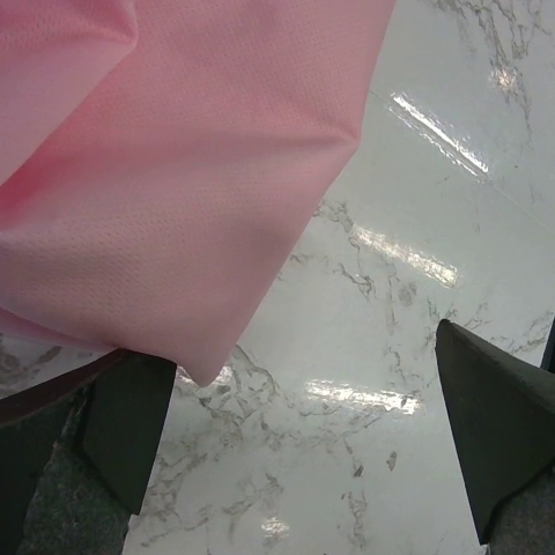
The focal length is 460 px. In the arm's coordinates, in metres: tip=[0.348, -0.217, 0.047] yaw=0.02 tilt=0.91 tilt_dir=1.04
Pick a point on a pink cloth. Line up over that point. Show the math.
Pink cloth: at (219, 156)
Where the gripper would land: (250, 314)
Offset right in the picture ≈ -0.028 m
Offset up in the picture ≈ 0.056 m
Picture right, in the arm's axes = (cos(yaw), sin(yaw)) = (cos(0.02), sin(0.02)) = (1.000, 0.020)
Picture up, in the arm's axes = (-sin(yaw), cos(yaw)) = (-0.020, 1.000)
Move = offset right · picture right + offset up · picture up = -0.028 · (1.000, 0.020) + 0.056 · (-0.020, 1.000) = (-0.029, 0.055) m
New position = tip + move = (0.348, -0.217) + (-0.029, 0.055) = (0.319, -0.162) m
Distance to move = √((-0.029)² + 0.055²) = 0.062 m
Lined up before the move (within 0.02 m)? 0.062 ≥ 0.02, so no
